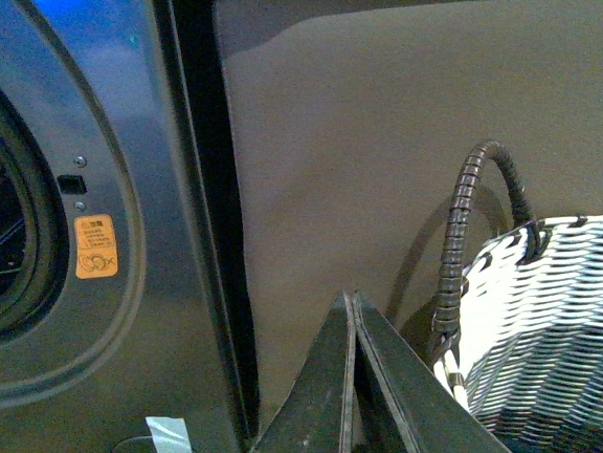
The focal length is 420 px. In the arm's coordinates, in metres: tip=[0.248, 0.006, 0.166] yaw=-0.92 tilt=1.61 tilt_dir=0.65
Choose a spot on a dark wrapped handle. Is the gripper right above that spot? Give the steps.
Dark wrapped handle: pixel (462, 223)
Spot straight below the gripper: (337, 300)
Offset right in the picture ~ 0.065 m
Offset up in the picture ~ 0.094 m
Picture right, in the arm's axes = (cos(yaw), sin(yaw)) = (cos(-0.92), sin(-0.92)) = (0.606, -0.796)
Picture up, in the arm's axes = (-sin(yaw), cos(yaw)) = (0.796, 0.606)
Move = offset right * picture right + offset up * picture up = 0.065 * (0.606, -0.796) + 0.094 * (0.796, 0.606) = (0.114, 0.005) m
Goal = tip + move = (0.248, 0.006) + (0.114, 0.005) = (0.362, 0.011) m
Distance to move = sqrt(0.114**2 + 0.005**2) = 0.114 m
Lined up (within 0.02 m)? 0.114 >= 0.02, so no
